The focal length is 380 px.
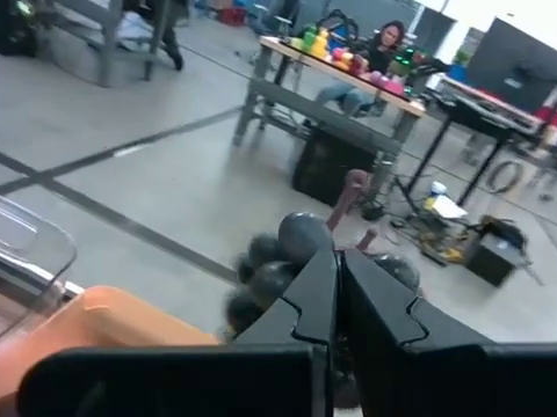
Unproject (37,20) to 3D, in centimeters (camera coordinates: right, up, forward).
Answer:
(-184.2, 145.1, 302.2)

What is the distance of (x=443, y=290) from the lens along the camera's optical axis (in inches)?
88.63

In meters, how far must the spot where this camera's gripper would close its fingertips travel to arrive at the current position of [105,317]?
0.260

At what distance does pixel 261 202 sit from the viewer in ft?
7.981

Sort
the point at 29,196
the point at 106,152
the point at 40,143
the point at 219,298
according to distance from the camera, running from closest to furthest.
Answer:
1. the point at 219,298
2. the point at 29,196
3. the point at 40,143
4. the point at 106,152

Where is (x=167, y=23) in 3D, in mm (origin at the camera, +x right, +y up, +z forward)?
(-1016, 1714, 3552)

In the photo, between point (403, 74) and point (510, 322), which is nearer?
point (510, 322)

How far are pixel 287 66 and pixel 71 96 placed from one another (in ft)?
5.353

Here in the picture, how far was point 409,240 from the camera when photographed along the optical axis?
8.733 feet

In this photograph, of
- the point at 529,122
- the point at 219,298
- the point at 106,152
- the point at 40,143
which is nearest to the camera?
the point at 219,298

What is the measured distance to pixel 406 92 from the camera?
2601mm

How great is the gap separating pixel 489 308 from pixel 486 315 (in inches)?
3.51

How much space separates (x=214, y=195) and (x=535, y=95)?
2251mm

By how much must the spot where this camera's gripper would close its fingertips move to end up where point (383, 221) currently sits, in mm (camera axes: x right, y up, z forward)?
(768, -81, 2656)

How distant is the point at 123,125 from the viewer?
2.679 m

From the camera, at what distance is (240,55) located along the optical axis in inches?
199.96

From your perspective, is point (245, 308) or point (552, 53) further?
point (552, 53)

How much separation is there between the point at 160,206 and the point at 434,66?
7.444ft

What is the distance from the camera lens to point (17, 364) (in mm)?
247

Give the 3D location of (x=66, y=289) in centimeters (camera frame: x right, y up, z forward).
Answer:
(-18.7, -7.2, 35.0)

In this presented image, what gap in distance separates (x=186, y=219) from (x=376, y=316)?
201.4 centimetres

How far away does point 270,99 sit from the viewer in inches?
108.97

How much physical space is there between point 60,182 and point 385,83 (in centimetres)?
204.6

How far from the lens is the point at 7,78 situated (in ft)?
8.789

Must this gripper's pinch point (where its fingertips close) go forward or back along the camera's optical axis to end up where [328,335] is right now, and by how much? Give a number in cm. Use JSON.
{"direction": "back", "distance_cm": 4.6}

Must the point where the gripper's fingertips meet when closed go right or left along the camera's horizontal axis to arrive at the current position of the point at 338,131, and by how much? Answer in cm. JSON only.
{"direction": "right", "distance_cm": 38.7}

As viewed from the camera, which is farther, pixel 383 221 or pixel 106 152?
pixel 383 221
